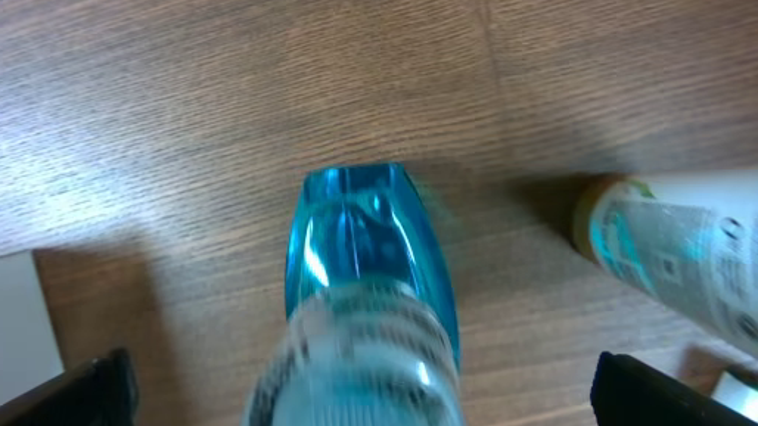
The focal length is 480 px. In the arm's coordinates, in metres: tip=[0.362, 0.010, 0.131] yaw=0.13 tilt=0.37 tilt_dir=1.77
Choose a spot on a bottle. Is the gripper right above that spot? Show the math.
Bottle: at (726, 242)
Where the gripper would land: (385, 251)
Gap right in the image ~ 0.092 m
Gap up in the image ~ 0.022 m
Image right, in the arm's axes = (cos(yaw), sin(yaw)) = (cos(0.13), sin(0.13)) = (0.992, 0.130)
Image up, in the arm's axes = (-sin(yaw), cos(yaw)) = (-0.130, 0.992)
Move = gap right * image right + gap up * image up = 0.092 * (0.992, 0.130) + 0.022 * (-0.130, 0.992) = (0.088, 0.034) m
Target = tip + move = (0.362, 0.010) + (0.088, 0.034) = (0.450, 0.044) m
Distance to move = sqrt(0.088**2 + 0.034**2) = 0.094 m
Lined up (within 0.02 m)? 0.094 >= 0.02, so no
